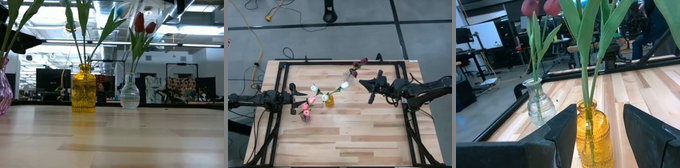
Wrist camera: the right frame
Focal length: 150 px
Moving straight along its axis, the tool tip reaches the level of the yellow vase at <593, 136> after 0.094 meters.
